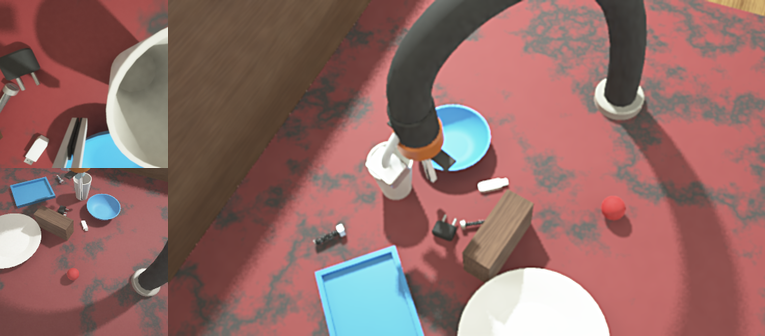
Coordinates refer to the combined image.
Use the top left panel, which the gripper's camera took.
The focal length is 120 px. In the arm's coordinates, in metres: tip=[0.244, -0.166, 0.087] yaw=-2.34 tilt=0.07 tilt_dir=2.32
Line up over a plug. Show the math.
Plug: pixel (19, 66)
Spot straight below the gripper: (84, 100)
Gap right in the image ~ -0.064 m
Gap up in the image ~ 0.044 m
Image right, in the arm's axes = (cos(yaw), sin(yaw)) = (cos(-2.34), sin(-2.34)) = (-0.696, -0.718)
Image up, in the arm's axes = (-sin(yaw), cos(yaw)) = (0.718, -0.696)
Move = gap right * image right + gap up * image up = -0.064 * (-0.696, -0.718) + 0.044 * (0.718, -0.696) = (0.076, 0.015) m
New position = tip + move = (0.244, -0.166) + (0.076, 0.015) = (0.320, -0.151) m
Length of the move = sqrt(0.076**2 + 0.015**2) = 0.077 m
Lined up before the move (within 0.02 m)? 0.077 >= 0.02, so no
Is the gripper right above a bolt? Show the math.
Bolt: pixel (8, 92)
Spot straight below the gripper: (84, 100)
Gap right in the image ~ -0.083 m
Gap up in the image ~ 0.015 m
Image right, in the arm's axes = (cos(yaw), sin(yaw)) = (cos(-2.34), sin(-2.34)) = (-0.696, -0.718)
Image up, in the arm's axes = (-sin(yaw), cos(yaw)) = (0.718, -0.696)
Move = gap right * image right + gap up * image up = -0.083 * (-0.696, -0.718) + 0.015 * (0.718, -0.696) = (0.069, 0.049) m
New position = tip + move = (0.244, -0.166) + (0.069, 0.049) = (0.313, -0.117) m
Length of the move = sqrt(0.069**2 + 0.049**2) = 0.085 m
Lined up (within 0.02 m)? 0.085 >= 0.02, so no
